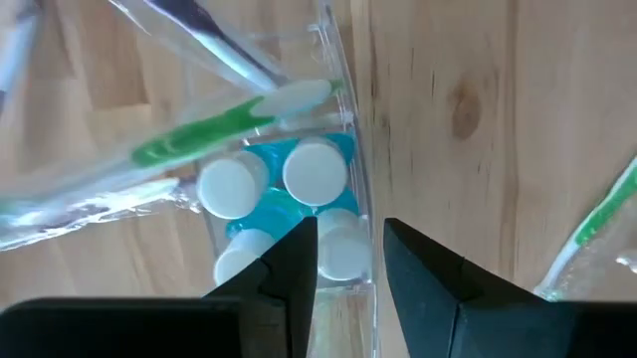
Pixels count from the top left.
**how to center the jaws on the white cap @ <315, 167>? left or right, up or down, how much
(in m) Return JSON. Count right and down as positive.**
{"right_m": -0.012, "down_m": -0.022}

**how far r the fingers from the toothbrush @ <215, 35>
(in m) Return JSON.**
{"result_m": 0.154}

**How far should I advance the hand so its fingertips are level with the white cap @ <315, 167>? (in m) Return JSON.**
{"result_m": 0.008}

